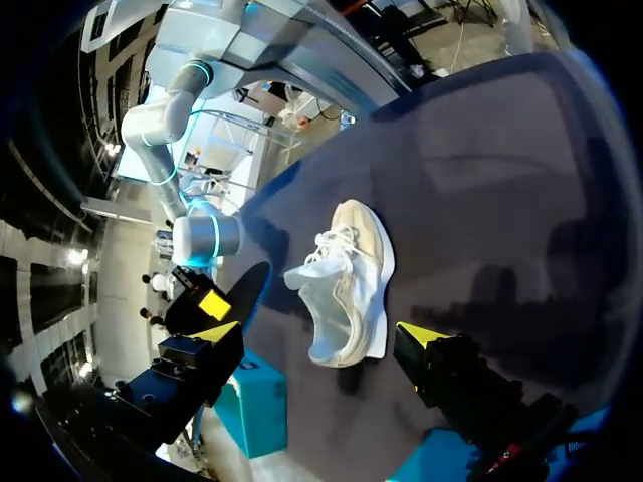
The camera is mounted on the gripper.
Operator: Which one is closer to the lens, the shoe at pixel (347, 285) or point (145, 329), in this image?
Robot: the shoe at pixel (347, 285)
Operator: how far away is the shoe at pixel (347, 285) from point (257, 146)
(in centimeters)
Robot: 328.3 cm
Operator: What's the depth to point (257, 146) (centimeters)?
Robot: 296.2 cm
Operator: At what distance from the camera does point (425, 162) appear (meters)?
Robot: 0.318 m
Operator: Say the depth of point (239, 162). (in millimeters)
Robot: 3454 mm
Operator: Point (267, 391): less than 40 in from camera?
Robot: yes
